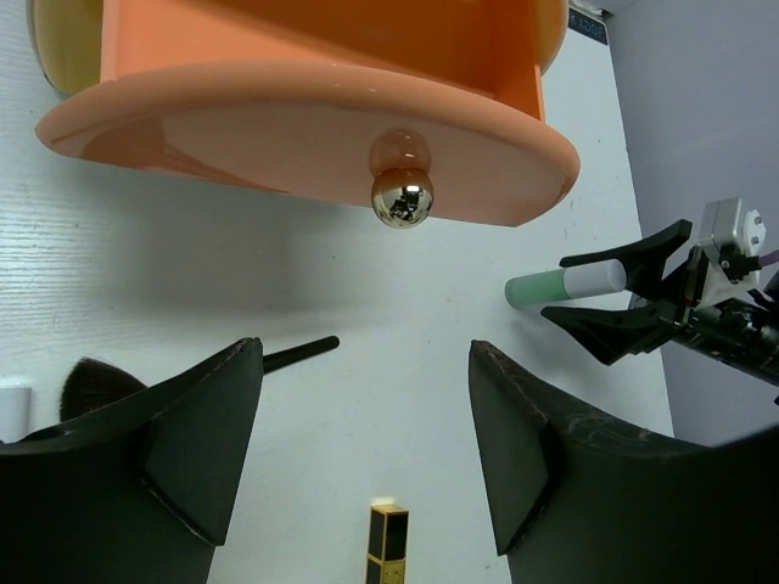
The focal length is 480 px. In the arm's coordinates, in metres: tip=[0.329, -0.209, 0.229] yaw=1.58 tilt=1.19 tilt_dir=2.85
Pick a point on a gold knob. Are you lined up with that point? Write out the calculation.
Gold knob: at (402, 201)
Spot straight below the gripper: (186, 375)
Error right in the picture ≈ 0.015 m
Error up in the picture ≈ 0.053 m
Picture right, in the arm's axes = (cos(yaw), sin(yaw)) = (cos(1.58), sin(1.58)) = (-0.009, 1.000)
Picture up, in the arm's axes = (-sin(yaw), cos(yaw)) = (-1.000, -0.009)
Move = error right × picture right + error up × picture up = 0.015 × (-0.009, 1.000) + 0.053 × (-1.000, -0.009) = (-0.053, 0.015) m
Target = tip + move = (0.329, -0.209) + (-0.053, 0.015) = (0.276, -0.194) m
Length of the move = √((-0.053)² + 0.015²) = 0.055 m
Lined up (within 0.02 m)? 0.055 ≥ 0.02, so no
